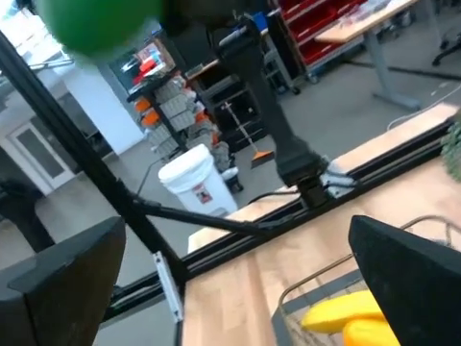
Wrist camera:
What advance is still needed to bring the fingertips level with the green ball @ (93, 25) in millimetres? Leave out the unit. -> 78
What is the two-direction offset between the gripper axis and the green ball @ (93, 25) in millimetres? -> 68 left; 72 up
